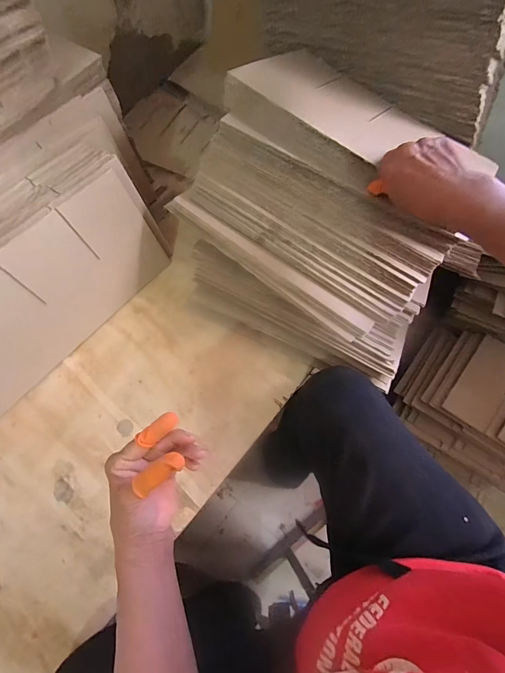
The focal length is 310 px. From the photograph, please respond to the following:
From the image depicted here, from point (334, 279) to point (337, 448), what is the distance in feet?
0.786

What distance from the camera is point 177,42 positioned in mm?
746

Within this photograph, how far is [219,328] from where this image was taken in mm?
573

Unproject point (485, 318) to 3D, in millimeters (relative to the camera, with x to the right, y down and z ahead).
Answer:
(469, -36, 630)

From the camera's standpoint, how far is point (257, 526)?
760mm

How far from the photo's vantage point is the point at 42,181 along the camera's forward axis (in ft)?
1.517

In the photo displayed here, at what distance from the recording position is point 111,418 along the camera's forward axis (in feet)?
1.722

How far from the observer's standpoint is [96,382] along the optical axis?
0.551m

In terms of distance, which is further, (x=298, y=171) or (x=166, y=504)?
(x=298, y=171)

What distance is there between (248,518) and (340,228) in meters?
0.696

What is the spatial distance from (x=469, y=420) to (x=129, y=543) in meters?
0.657

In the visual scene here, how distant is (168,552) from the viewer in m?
0.339

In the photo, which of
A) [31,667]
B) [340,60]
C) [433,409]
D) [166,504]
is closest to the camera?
[166,504]

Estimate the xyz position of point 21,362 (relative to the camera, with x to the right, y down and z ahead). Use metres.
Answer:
(-0.381, 0.042, 0.517)

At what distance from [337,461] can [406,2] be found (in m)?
0.610

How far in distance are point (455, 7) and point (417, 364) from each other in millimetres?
606

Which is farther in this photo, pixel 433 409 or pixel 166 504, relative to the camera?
pixel 433 409

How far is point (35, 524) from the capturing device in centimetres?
46.8

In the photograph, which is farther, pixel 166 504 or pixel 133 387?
pixel 133 387

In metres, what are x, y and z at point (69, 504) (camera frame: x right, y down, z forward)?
(-0.279, 0.256, 0.477)

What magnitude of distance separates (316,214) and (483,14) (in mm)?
287

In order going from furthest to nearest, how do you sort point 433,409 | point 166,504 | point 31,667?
point 433,409, point 31,667, point 166,504

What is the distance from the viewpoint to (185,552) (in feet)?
2.406
